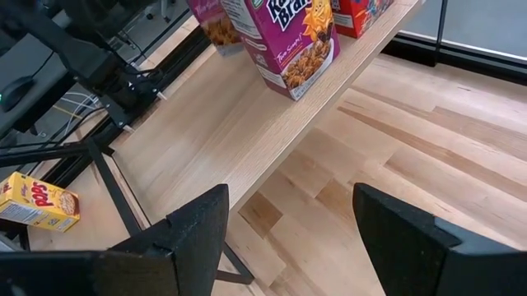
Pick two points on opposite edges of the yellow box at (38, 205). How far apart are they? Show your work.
Real size ≈ 8.0 cm
Edge pixels: (34, 225), (44, 182)
Size in pixels = sqrt((44 - 34)^2 + (225 - 182)^2) = 44 px
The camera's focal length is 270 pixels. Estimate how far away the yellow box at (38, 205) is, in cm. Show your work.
Depth = focal length * real size / size in pixels = 270 * 8.0 / 44 = 49.1 cm
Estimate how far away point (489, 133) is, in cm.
32.1
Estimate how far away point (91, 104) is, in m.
0.746
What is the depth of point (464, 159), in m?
0.319
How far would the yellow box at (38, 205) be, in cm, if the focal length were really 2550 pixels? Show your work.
Depth = focal length * real size / size in pixels = 2550 * 8.0 / 44 = 463.6 cm
